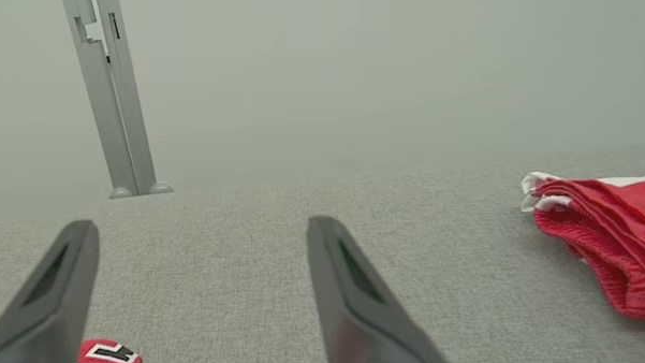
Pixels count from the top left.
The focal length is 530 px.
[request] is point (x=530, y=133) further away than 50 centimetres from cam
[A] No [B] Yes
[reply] [B]
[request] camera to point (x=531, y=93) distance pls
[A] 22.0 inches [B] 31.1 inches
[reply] [B]
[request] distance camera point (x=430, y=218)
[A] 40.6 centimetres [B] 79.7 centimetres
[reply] [A]
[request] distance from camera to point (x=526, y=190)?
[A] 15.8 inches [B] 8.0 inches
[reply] [A]
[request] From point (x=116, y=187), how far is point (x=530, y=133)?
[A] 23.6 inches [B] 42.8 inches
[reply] [A]
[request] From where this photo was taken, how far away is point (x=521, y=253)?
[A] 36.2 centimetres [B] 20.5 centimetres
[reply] [A]
